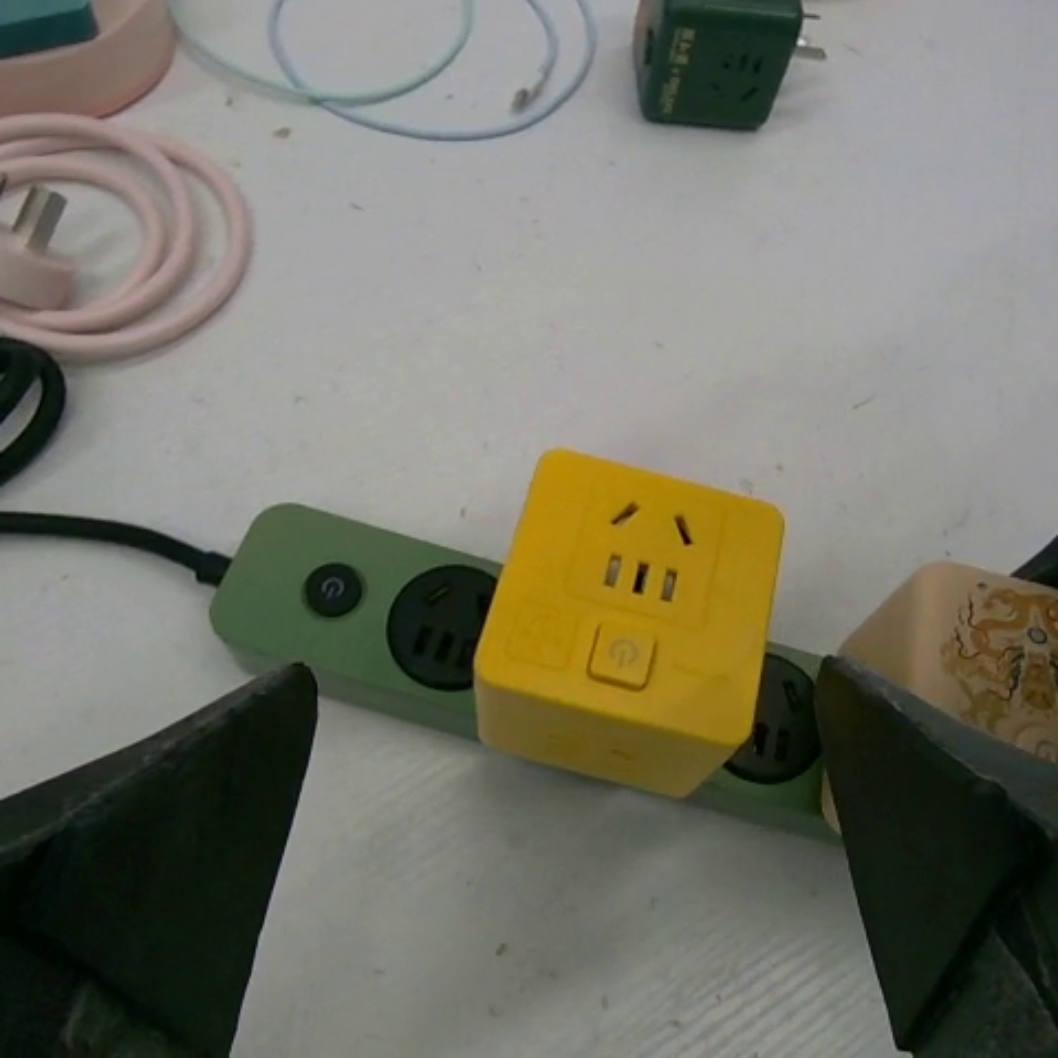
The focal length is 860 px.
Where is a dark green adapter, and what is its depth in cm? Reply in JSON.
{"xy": [724, 60], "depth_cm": 34.8}
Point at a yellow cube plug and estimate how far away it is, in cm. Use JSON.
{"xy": [633, 618], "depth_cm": 18.0}
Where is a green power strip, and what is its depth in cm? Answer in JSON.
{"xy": [278, 578], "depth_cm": 24.1}
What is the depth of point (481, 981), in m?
0.233
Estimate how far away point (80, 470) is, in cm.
27.3
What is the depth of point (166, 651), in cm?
25.4
